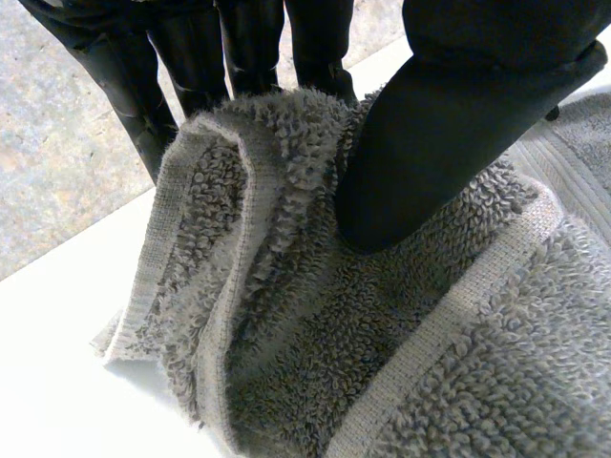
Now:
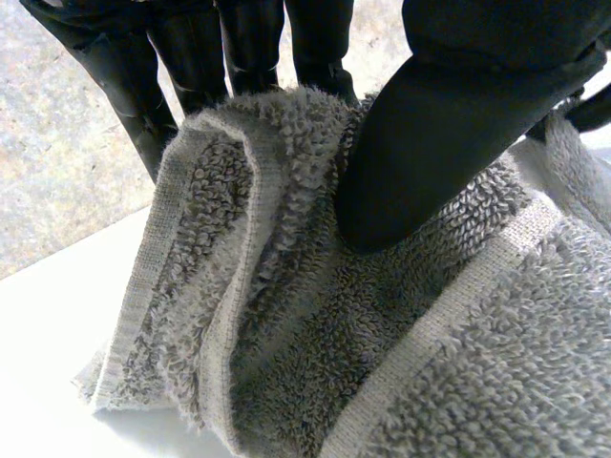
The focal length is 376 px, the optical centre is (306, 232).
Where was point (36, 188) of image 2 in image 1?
[38, 180]
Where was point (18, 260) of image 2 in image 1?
[29, 251]
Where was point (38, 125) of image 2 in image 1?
[33, 117]
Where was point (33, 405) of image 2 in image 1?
[64, 376]
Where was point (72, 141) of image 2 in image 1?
[67, 130]
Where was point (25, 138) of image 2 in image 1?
[21, 131]
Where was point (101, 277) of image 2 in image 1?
[111, 259]
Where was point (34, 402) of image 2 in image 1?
[64, 373]
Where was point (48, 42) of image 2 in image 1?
[31, 31]
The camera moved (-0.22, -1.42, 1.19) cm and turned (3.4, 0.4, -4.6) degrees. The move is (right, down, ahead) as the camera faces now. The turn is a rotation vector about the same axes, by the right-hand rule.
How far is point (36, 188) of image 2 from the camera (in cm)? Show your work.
In image 1: (38, 180)
Lens distortion: small
With the camera's turn undone = (38, 180) rotated by (-3.4, -0.4, 4.6) degrees = (40, 181)
Disparity in y = 181 - 188 = -7 px, too small to triangulate
Depth by eye ≈ 58.6 cm
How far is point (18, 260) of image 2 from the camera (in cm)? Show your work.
In image 1: (29, 251)
Lens distortion: small
With the camera's turn undone = (29, 251) rotated by (-3.4, -0.4, 4.6) degrees = (23, 251)
Disparity in y = 251 - 260 = -9 px, too small to triangulate
Depth by eye ≈ 59.7 cm
